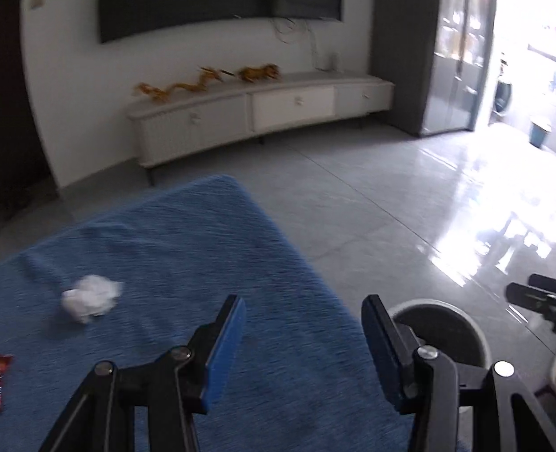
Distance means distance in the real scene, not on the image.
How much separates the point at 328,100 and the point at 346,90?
0.161 metres

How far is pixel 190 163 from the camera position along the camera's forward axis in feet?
4.876

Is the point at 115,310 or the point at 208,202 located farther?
the point at 208,202

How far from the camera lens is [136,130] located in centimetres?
116.0

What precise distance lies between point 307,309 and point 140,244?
22.7cm

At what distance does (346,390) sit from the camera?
0.183 meters

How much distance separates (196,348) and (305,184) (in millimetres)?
1244

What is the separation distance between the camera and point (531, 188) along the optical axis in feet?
4.323

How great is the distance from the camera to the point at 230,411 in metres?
0.175

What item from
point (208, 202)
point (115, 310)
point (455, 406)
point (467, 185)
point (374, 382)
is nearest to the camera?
point (455, 406)

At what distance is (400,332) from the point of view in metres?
0.080

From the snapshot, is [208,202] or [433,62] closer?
[208,202]

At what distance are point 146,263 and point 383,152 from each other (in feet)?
5.292

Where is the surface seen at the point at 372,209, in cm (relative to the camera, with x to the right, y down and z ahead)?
(40.7, -7.4, 113.3)

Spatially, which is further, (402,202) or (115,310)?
(402,202)

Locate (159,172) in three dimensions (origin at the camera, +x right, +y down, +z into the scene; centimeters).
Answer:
(-67.2, -29.8, 141.7)

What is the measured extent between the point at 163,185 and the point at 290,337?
1.292 meters

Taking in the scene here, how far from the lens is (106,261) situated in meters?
0.301

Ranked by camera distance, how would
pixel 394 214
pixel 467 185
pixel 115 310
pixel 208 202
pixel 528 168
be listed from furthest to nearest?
pixel 528 168 > pixel 467 185 > pixel 394 214 > pixel 208 202 > pixel 115 310

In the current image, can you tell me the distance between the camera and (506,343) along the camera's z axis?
58.4cm

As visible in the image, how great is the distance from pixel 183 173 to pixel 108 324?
4.200ft

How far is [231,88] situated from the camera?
1313 millimetres

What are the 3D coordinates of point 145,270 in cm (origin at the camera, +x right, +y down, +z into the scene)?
(-15.5, 5.1, 29.0)
